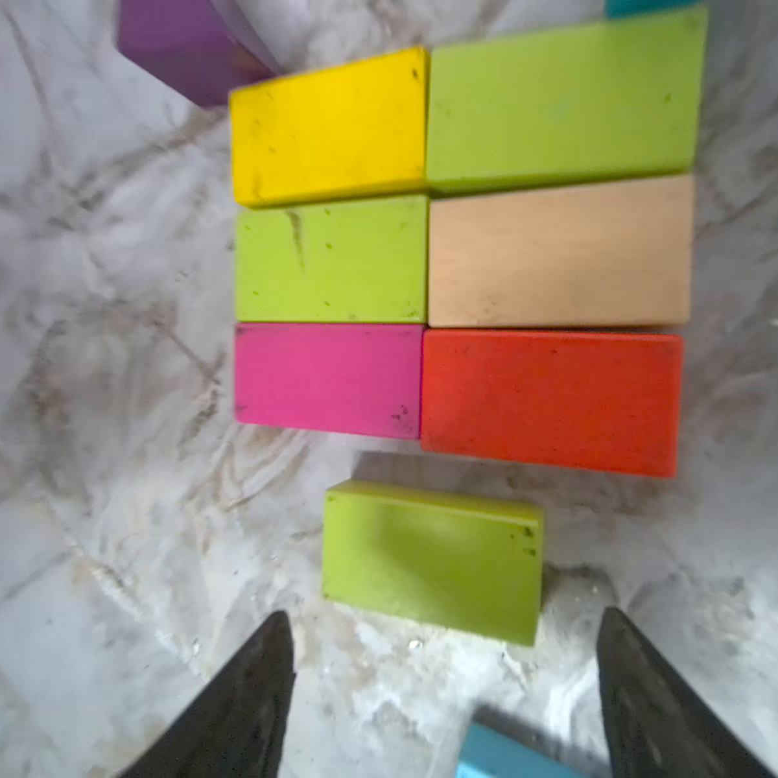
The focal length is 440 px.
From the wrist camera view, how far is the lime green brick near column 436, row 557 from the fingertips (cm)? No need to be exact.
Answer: 2
